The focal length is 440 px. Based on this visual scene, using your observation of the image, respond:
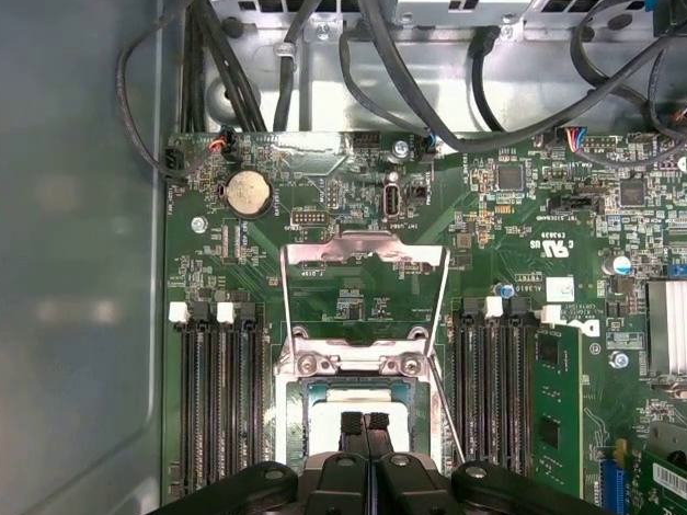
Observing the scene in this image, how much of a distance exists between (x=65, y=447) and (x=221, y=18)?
20.1 centimetres

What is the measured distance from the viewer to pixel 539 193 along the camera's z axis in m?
0.205

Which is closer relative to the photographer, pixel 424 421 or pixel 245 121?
pixel 424 421

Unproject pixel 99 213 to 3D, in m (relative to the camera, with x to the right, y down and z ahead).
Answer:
(-0.087, -0.016, 0.152)

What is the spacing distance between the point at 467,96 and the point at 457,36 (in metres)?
0.032

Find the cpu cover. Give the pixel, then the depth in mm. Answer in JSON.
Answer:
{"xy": [365, 245], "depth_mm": 201}

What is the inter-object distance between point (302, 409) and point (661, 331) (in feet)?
0.543

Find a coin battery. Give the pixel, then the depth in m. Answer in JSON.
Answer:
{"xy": [247, 194], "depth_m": 0.198}

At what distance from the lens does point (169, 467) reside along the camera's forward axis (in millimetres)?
195

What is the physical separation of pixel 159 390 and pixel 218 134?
0.118 metres

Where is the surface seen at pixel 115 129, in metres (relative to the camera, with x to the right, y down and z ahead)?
(-0.087, -0.048, 0.164)

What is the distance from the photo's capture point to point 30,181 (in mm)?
116

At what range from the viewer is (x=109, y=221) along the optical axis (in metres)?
0.159

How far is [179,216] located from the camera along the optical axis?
0.667 ft

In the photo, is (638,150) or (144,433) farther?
(638,150)

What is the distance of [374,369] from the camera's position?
0.195m

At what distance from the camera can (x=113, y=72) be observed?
163 mm

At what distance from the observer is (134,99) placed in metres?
0.178

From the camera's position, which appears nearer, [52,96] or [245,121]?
[52,96]

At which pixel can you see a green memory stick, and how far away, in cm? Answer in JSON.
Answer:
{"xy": [553, 401], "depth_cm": 17.9}
